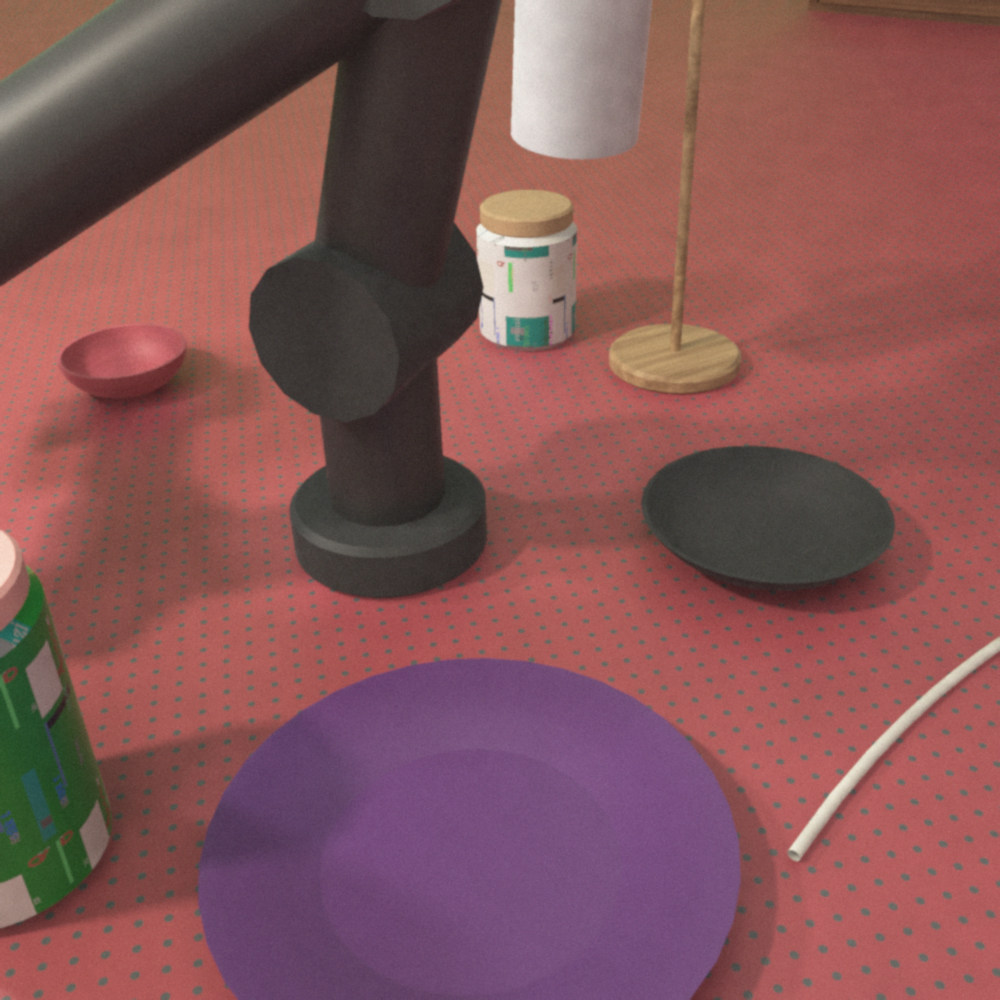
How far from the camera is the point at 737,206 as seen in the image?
3.863 ft

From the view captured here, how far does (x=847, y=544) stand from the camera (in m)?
0.65

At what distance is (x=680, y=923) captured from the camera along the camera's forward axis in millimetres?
437

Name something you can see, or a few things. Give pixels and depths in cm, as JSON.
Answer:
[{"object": "bowl", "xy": [767, 517], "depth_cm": 68.7}]

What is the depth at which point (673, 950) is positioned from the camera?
0.43 m

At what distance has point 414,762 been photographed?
1.722 ft

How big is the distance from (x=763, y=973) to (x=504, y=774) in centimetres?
14.1

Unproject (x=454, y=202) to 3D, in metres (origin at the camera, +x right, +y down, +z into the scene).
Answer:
(-0.022, -0.145, 0.548)

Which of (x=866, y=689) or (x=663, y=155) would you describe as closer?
(x=866, y=689)

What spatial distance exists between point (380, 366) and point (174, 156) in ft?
0.44

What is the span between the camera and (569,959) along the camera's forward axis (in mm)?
436

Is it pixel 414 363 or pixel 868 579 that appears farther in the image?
pixel 868 579

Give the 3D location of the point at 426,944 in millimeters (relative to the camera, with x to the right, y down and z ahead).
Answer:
(-29, 175, 443)

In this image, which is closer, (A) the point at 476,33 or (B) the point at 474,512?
(A) the point at 476,33

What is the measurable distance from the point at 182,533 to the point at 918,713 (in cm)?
43.3

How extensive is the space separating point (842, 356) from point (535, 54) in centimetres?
37.0

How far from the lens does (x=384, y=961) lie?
0.44 m

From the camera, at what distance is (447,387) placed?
850mm
